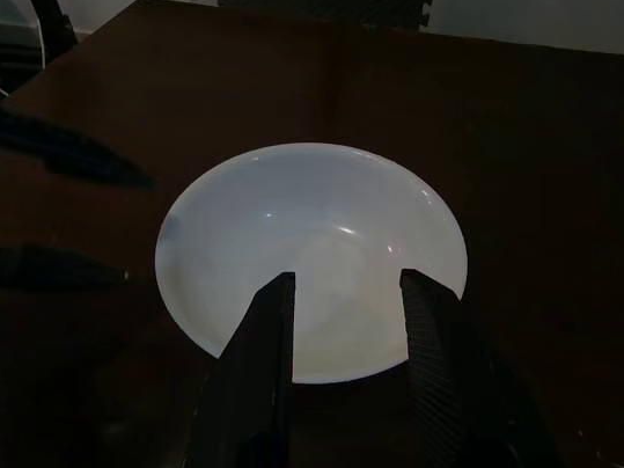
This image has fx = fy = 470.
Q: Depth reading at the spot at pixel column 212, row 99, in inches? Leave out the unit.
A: 14.9
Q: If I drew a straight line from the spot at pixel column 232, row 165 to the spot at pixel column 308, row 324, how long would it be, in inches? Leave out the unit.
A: 3.7
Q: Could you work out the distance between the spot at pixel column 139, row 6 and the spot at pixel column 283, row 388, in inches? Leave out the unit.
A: 21.1
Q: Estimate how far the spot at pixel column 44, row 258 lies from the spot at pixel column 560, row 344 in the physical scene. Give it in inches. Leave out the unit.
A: 9.4
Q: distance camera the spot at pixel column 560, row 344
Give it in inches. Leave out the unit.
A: 9.2
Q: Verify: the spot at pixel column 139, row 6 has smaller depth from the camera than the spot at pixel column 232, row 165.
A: no
